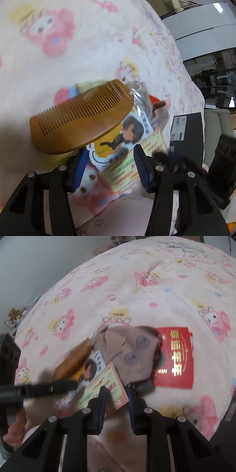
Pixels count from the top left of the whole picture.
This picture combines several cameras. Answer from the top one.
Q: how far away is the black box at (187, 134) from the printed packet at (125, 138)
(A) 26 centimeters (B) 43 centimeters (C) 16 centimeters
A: (A) 26 centimeters
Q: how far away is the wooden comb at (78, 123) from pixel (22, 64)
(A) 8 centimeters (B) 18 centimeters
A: (A) 8 centimeters
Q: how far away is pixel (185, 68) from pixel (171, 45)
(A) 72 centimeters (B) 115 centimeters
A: (B) 115 centimeters
